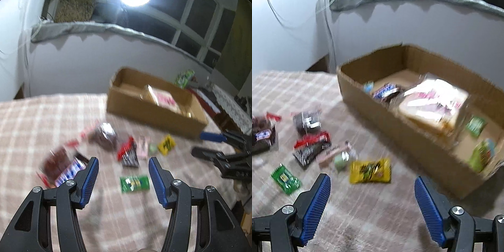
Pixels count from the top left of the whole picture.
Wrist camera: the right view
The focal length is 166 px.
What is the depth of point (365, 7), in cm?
52.6
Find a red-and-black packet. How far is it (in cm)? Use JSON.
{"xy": [311, 148], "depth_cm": 21.1}
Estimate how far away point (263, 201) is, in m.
0.17
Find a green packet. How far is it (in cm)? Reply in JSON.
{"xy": [286, 176], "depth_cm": 19.0}
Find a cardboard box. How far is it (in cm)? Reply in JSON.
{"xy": [426, 137], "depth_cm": 14.3}
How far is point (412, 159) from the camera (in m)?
0.20
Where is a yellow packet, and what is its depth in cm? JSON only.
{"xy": [370, 171], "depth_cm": 18.6}
